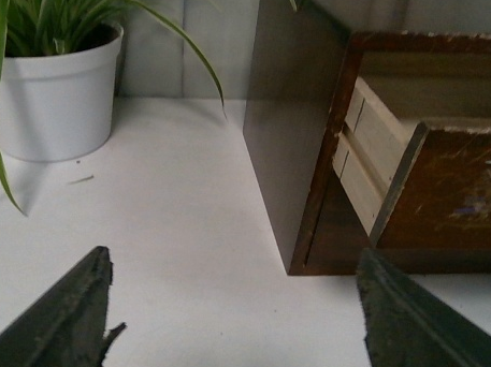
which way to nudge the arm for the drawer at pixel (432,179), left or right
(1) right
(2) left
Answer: (1) right
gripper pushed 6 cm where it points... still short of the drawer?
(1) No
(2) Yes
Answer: (2) Yes
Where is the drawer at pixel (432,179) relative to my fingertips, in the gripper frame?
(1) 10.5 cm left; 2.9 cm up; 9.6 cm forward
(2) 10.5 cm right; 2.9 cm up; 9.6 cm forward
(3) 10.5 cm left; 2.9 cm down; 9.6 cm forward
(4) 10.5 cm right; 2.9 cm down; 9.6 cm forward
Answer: (4) 10.5 cm right; 2.9 cm down; 9.6 cm forward
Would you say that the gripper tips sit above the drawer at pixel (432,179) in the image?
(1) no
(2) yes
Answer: (1) no
